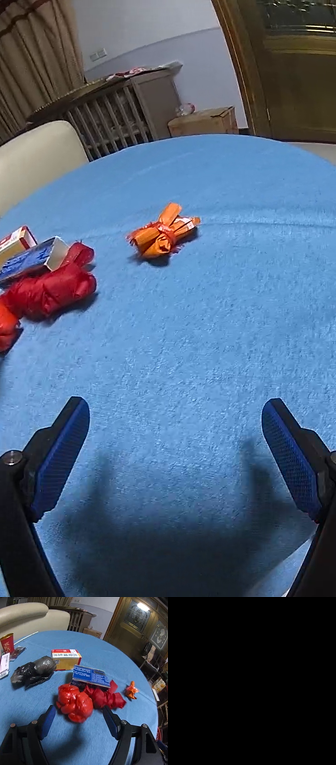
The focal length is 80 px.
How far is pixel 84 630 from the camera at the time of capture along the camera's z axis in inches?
71.34

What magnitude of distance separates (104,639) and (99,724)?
8.367 feet

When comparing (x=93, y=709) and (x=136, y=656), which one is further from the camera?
(x=136, y=656)

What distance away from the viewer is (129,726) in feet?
0.20

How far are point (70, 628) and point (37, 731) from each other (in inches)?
85.52

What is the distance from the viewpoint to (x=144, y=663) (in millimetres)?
1569

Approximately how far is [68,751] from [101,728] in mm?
85

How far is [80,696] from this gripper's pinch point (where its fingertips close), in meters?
0.02

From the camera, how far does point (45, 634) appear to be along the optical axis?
15.47 inches

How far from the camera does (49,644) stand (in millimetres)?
319

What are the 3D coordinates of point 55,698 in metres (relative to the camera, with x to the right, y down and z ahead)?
(-0.064, 0.038, 0.166)

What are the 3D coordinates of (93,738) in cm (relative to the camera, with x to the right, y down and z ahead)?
(2.1, 11.6, 12.9)

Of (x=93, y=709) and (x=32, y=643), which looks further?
(x=32, y=643)

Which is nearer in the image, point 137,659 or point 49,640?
point 49,640

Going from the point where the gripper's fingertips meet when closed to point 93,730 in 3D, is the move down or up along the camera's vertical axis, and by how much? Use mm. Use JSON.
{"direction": "down", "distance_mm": 59}

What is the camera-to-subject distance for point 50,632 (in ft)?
1.43

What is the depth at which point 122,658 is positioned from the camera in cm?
44.7

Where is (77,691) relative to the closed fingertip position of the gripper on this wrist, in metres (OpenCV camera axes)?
(-0.002, -0.024, 0.008)

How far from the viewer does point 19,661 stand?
0.20m

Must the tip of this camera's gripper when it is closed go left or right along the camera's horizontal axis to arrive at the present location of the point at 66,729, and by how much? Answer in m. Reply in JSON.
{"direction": "left", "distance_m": 0.023}

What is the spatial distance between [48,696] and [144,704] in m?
0.34

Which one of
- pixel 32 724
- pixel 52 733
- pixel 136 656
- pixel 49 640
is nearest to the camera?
pixel 32 724

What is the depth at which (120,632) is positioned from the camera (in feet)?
6.12

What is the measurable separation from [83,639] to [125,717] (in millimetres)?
470

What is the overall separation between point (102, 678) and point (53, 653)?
0.470 ft

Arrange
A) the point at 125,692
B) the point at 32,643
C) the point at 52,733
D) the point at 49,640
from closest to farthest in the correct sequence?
the point at 52,733 → the point at 125,692 → the point at 32,643 → the point at 49,640

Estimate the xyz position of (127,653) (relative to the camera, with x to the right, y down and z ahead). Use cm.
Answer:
(144.8, -90.5, 221.7)
